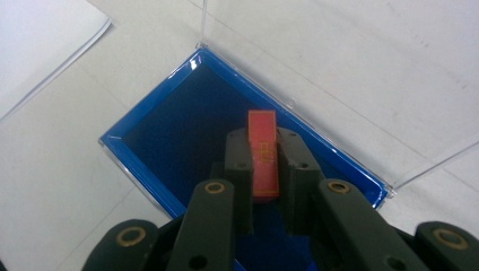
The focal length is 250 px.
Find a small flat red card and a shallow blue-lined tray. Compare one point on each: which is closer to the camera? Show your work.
Small flat red card: pixel (262, 148), depth ≈ 9.5 cm
Shallow blue-lined tray: pixel (140, 153), depth ≈ 13.4 cm
Compare the depths: 9.5 < 13.4
Closer: small flat red card
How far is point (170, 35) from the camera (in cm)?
17.8
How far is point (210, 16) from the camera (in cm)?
18.1
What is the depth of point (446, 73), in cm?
15.5
